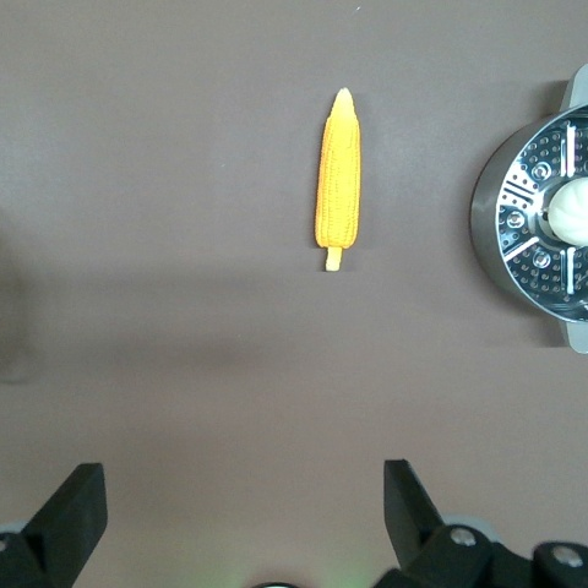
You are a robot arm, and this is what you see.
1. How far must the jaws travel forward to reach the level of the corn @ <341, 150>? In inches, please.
15.5
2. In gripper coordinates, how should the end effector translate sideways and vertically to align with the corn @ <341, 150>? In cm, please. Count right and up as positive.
(+8.7, +18.0)
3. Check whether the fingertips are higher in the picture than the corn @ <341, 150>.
no
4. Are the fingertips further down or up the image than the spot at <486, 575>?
up
